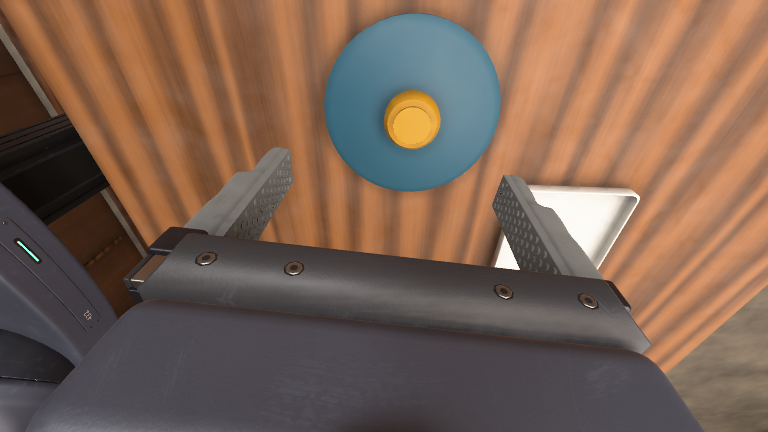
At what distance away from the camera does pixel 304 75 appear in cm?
30.8

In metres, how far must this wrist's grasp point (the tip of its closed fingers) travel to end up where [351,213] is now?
0.252

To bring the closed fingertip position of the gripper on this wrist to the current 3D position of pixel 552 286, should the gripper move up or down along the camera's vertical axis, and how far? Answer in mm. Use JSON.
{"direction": "down", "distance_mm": 38}

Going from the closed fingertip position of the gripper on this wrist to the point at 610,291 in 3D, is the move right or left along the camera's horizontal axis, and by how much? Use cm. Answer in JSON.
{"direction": "right", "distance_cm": 5.1}

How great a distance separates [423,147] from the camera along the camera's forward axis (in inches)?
12.80

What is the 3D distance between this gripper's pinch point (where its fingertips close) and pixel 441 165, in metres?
0.187

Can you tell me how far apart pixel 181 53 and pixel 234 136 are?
91mm

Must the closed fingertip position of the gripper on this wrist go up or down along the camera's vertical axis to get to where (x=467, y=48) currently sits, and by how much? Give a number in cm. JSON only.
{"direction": "up", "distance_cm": 12.8}

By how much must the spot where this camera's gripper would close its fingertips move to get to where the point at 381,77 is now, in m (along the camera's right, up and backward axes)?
(-0.008, 0.111, -0.124)

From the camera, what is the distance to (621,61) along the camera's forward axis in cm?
28.3

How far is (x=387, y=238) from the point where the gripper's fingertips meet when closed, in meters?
0.274

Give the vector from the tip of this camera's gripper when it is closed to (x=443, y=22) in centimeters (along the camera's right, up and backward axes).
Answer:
(4.5, 14.7, -9.8)

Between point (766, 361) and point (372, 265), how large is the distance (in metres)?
3.070

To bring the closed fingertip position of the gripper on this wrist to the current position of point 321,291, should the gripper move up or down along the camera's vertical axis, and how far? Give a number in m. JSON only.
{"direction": "down", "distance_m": 0.037}

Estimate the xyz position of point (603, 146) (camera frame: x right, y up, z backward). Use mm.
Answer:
(242, 77, -332)

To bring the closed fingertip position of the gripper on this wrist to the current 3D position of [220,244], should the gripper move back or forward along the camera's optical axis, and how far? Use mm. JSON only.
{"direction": "back", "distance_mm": 87}

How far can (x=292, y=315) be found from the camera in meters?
0.061

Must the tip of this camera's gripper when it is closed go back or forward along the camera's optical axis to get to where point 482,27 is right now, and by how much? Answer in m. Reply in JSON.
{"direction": "forward", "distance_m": 0.112}

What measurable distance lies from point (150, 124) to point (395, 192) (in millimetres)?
299

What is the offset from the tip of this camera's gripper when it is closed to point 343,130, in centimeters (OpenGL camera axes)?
(-4.9, 7.0, -15.7)
